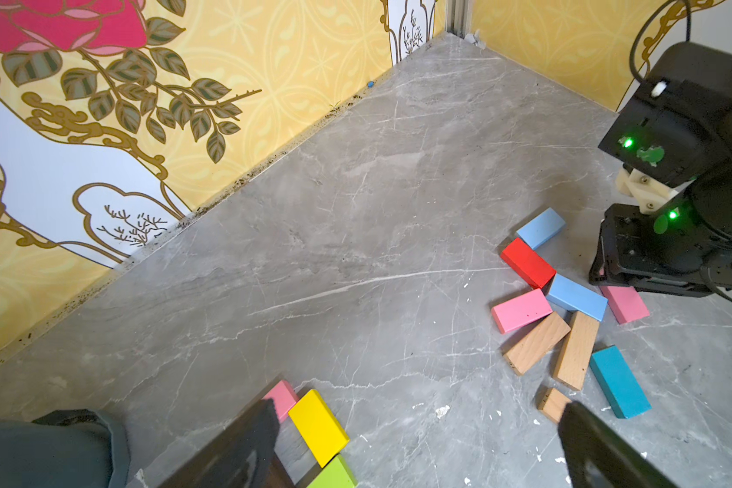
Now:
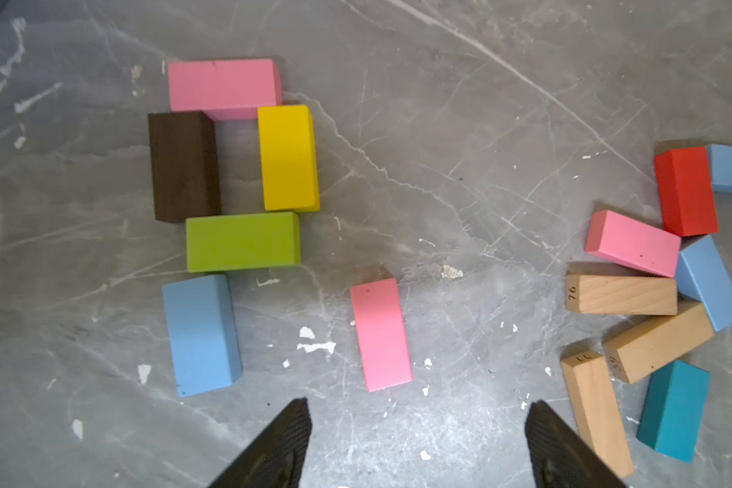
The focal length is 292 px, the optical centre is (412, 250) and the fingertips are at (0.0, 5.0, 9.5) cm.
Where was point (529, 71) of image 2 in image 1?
[408, 270]
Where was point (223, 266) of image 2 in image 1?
out of view
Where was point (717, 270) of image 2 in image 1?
[573, 287]
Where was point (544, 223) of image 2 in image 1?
[470, 337]
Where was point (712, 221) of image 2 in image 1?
[548, 267]
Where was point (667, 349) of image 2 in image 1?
[582, 352]
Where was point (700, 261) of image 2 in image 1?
[561, 289]
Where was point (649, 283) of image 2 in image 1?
[544, 325]
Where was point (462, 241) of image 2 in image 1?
[435, 387]
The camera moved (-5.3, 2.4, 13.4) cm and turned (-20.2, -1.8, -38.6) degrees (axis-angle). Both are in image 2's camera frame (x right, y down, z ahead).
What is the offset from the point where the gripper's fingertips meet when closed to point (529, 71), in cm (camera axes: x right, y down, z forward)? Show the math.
Match in image 1: (408, 270)
Lens distortion: small, but non-square pixels can throw off triangulation
Depth by eye ≈ 21.5 cm
Right of the camera ≈ 8.6 cm
Down from the camera ≈ -12.4 cm
From the fingertips = (right, down, depth) - fingertips = (8.6, -12.4, 21.5) - (0.0, 5.0, 9.5) = (8.6, -17.4, 12.0) cm
Between the fingers? no
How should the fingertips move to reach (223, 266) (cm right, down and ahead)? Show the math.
Match in image 1: out of view, so can't triangulate
Depth by eye ≈ 16.9 cm
Right of the camera = (x - centre x) · depth / focal length = (223 - 412) · 16.9 / 292 = -10.9 cm
Down from the camera = (y - centre y) · depth / focal length = (266 - 250) · 16.9 / 292 = 0.9 cm
From the fingertips = (right, down, depth) - fingertips = (-10.9, 0.9, 16.9) - (0.0, 5.0, 9.5) = (-10.9, -4.1, 7.4) cm
Between the fingers? no
